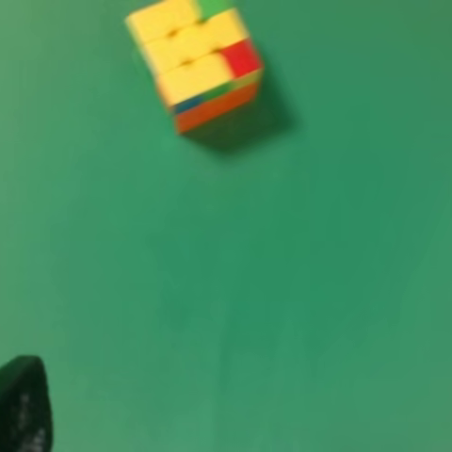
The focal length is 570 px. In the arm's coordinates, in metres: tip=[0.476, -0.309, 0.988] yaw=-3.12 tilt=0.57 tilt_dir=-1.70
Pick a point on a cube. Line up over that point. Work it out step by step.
Cube: at (194, 42)
Where the gripper would land: (217, 345)
Gap right in the picture ≈ -0.015 m
Gap up in the picture ≈ 0.165 m
Picture right, in the arm's axes = (cos(yaw), sin(yaw)) = (cos(-3.12), sin(-3.12)) = (-1.000, -0.022)
Picture up, in the arm's axes = (-sin(yaw), cos(yaw)) = (0.022, -1.000)
Move = gap right × picture right + gap up × picture up = -0.015 × (-1.000, -0.022) + 0.165 × (0.022, -1.000) = (0.019, -0.165) m
Goal = tip + move = (0.476, -0.309) + (0.019, -0.165) = (0.495, -0.474) m
Distance to move = √(0.019² + (-0.165)²) = 0.166 m
Lined up before the move (within 0.02 m)? 0.166 ≥ 0.02, so no
